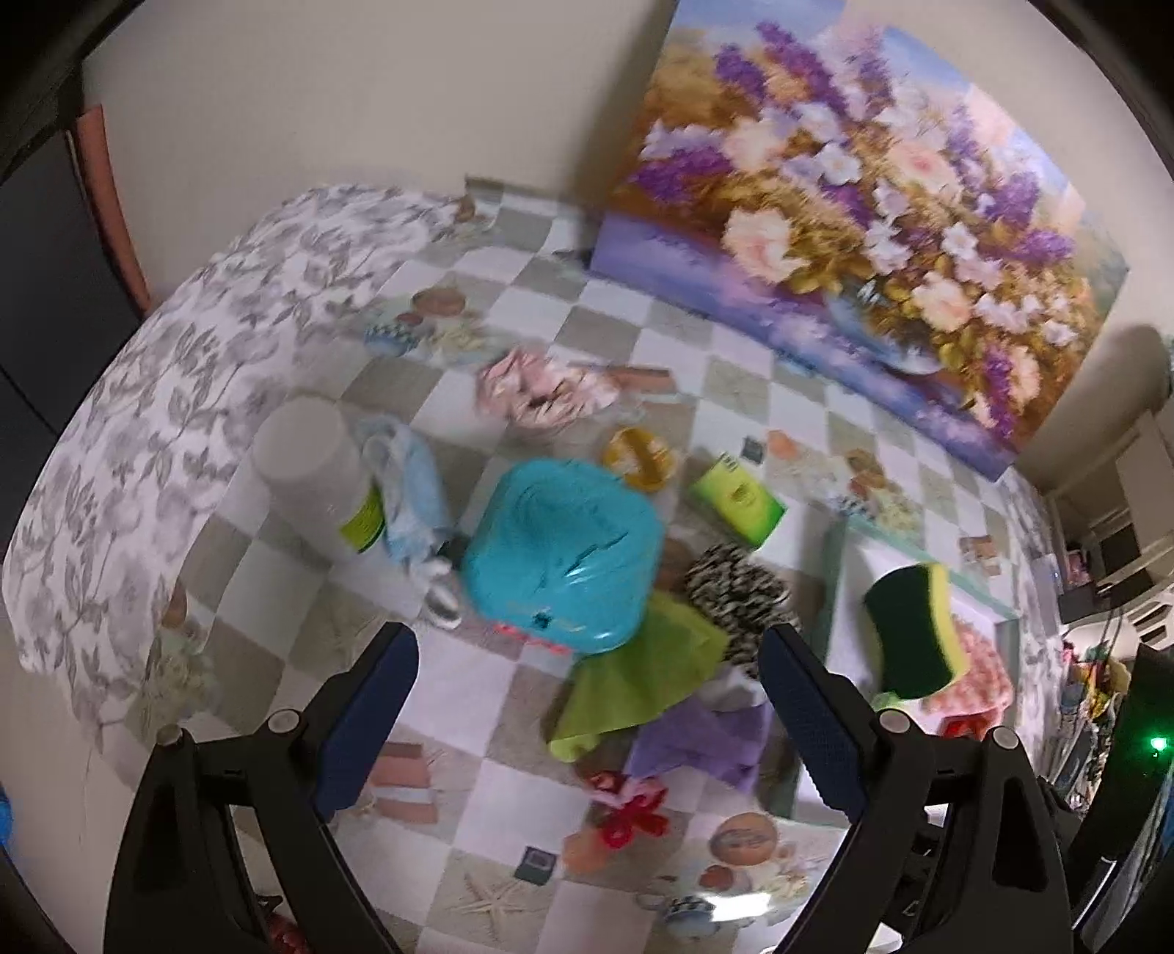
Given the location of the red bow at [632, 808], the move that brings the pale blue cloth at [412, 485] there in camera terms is 12 cm right, 18 cm down and 3 cm back.
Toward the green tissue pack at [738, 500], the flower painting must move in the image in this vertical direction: down.
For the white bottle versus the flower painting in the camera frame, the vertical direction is down.
